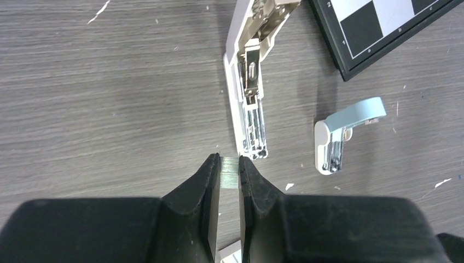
<question>Robot, how far forward along the tool axis is the pale blue-teal stapler from your fingertips? Use centimeters.</question>
<answer>Roughly 6.2 cm.</answer>
<question>My fingers vs the pale blue-teal stapler: how far apart, left to right? Use centimeters.</question>
<answer>Roughly 9.7 cm to the right for the pale blue-teal stapler.</answer>
